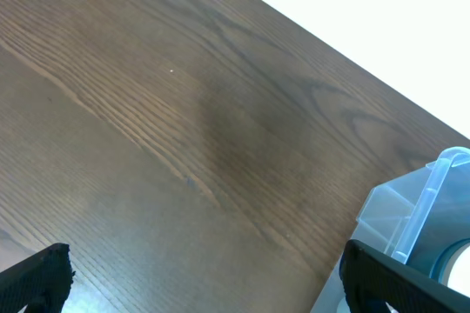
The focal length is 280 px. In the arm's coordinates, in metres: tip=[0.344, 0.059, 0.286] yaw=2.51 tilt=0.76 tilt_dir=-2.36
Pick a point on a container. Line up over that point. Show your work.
Container: at (418, 216)
Going straight down, the gripper lands at: (165, 245)
Gap right in the image ≈ 0.253 m
Gap up in the image ≈ 0.033 m
Image right, in the arm's axes = (cos(yaw), sin(yaw)) = (cos(2.51), sin(2.51)) = (-0.807, 0.590)
Image up, in the arm's axes = (-sin(yaw), cos(yaw)) = (-0.590, -0.807)
Move = gap right · image right + gap up · image up = 0.253 · (-0.807, 0.590) + 0.033 · (-0.590, -0.807) = (-0.224, 0.123) m
New position = tip + move = (0.344, 0.059) + (-0.224, 0.123) = (0.120, 0.182) m
Length of the move = √((-0.224)² + 0.123²) = 0.256 m
Lined up already (within 0.02 m)? 0.256 ≥ 0.02, so no
